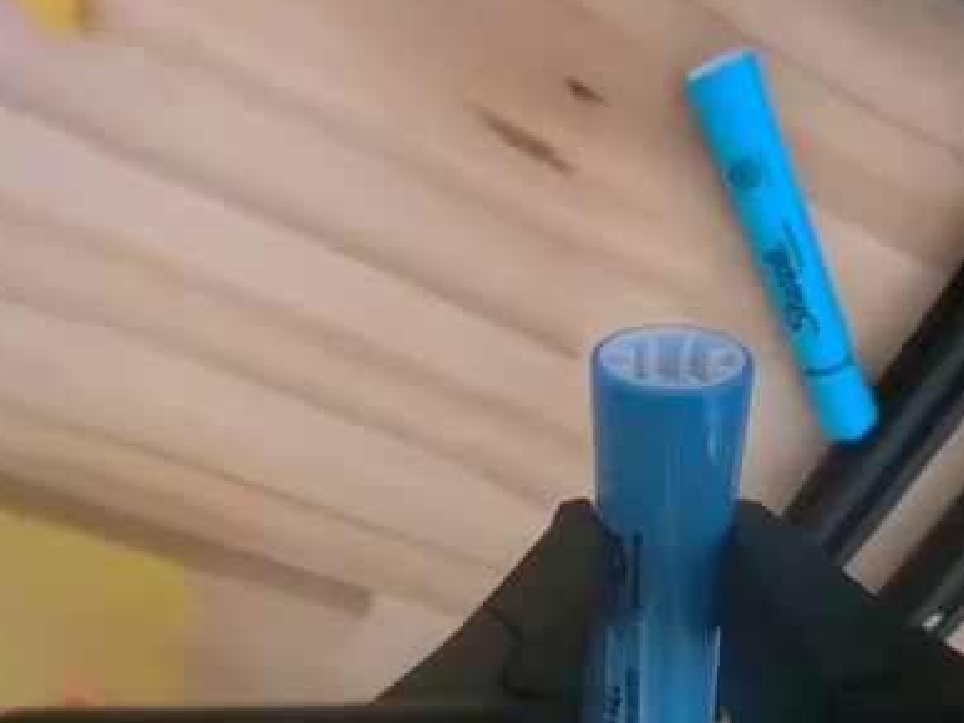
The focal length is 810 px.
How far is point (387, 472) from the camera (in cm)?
26.4
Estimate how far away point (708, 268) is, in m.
0.237
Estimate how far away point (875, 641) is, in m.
0.068
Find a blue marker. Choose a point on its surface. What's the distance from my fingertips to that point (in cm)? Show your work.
Where the fingertips would meet: pixel (652, 539), depth ≈ 10.9 cm
Blue marker: pixel (723, 83), depth ≈ 19.9 cm
Forward = object depth - fingertip depth = 19.9 - 10.9 = 9.0 cm
Right of the fingertips ≈ 2.7 cm
Down from the fingertips ≈ -9.8 cm
Total distance = √(forward² + right² + down²) = √(9.0² + 2.7² + (-9.8)²) = 13.6 cm
